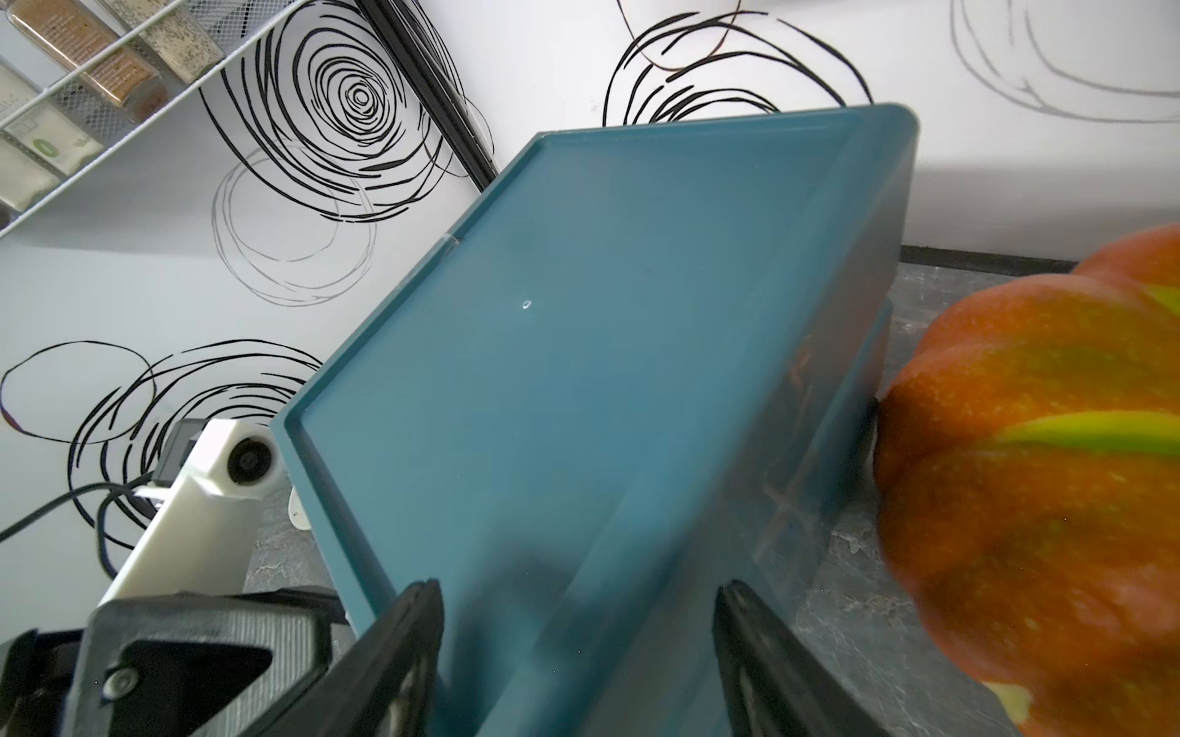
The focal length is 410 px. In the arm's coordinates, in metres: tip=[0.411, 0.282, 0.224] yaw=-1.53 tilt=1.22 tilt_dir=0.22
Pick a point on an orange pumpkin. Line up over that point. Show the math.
Orange pumpkin: pixel (1034, 460)
Where the gripper would land: (580, 600)
Gap right in the image ≈ 0.134 m
Gap up in the image ≈ 0.049 m
Image right, in the arm's axes = (cos(yaw), sin(yaw)) = (cos(-1.53), sin(-1.53)) = (0.041, -0.999)
Image up, in the arm's axes = (-sin(yaw), cos(yaw)) = (0.999, 0.041)
Move = gap right × image right + gap up × image up = 0.134 × (0.041, -0.999) + 0.049 × (0.999, 0.041) = (0.054, -0.132) m
New position = tip + move = (0.411, 0.282) + (0.054, -0.132) = (0.465, 0.150) m
Distance to move = √(0.054² + (-0.132)²) = 0.143 m
Lined up already (within 0.02 m)? 0.143 ≥ 0.02, so no
